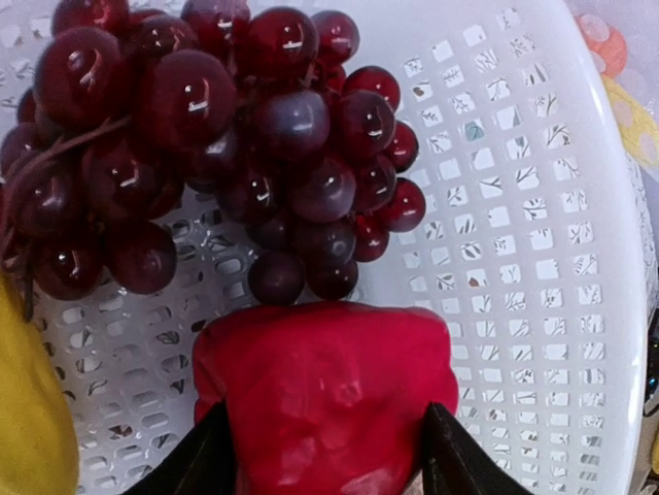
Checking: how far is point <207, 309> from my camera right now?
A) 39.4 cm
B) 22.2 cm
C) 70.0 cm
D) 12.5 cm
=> D
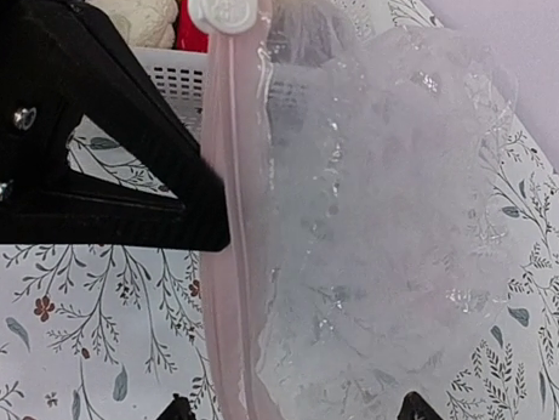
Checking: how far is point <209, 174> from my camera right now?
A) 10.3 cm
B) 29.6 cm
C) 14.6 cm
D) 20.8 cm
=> A
